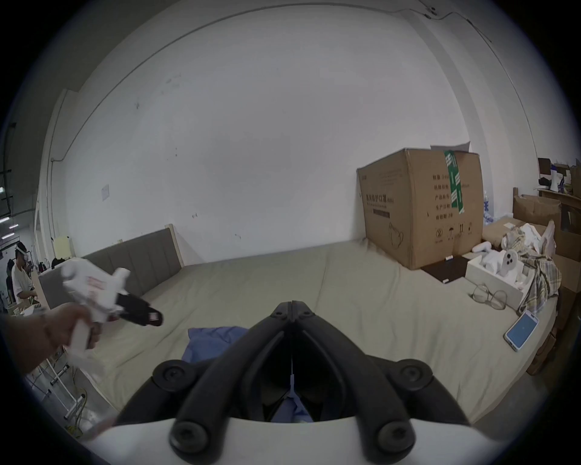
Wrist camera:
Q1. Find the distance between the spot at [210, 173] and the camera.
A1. That's 1.153m.

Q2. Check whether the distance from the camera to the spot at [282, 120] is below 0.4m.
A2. no

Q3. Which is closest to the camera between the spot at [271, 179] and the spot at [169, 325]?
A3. The spot at [169, 325], by the look of it.

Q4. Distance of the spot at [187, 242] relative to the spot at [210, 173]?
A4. Looks like 0.600m.

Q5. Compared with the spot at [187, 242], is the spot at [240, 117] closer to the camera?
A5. yes

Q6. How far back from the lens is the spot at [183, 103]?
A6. 1.028m, roughly.

